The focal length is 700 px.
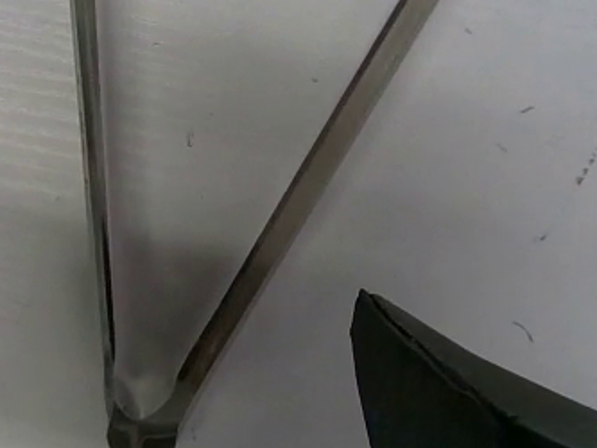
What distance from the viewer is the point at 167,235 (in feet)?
0.641

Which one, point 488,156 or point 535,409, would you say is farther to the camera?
point 488,156

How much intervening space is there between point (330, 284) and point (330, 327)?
14 mm

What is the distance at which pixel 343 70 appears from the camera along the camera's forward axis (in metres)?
0.185

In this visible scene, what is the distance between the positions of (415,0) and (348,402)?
11.8cm

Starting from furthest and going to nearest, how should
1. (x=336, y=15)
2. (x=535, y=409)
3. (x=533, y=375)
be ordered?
(x=533, y=375), (x=336, y=15), (x=535, y=409)

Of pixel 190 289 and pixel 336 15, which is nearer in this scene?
pixel 336 15

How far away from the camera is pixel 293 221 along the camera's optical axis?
0.198 m

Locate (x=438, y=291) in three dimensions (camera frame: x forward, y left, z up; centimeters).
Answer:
(21.0, -4.0, -1.9)

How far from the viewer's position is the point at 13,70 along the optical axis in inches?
6.88

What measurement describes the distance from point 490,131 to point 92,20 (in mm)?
108

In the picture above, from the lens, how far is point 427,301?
8.30 inches

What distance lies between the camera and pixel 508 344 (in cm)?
21.9

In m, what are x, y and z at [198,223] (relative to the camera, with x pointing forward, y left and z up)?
(0.195, 0.028, 0.000)

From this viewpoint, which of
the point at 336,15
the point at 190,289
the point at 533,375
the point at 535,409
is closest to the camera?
the point at 535,409

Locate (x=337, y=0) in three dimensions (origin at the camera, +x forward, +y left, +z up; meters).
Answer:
(0.179, -0.009, 0.056)

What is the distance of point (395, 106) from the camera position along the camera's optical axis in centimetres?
19.0

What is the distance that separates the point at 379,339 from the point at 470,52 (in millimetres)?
90

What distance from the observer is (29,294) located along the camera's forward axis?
0.197m

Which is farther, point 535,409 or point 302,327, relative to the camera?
point 302,327

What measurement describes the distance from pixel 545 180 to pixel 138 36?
0.380 ft

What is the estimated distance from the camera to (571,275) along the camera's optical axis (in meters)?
0.213
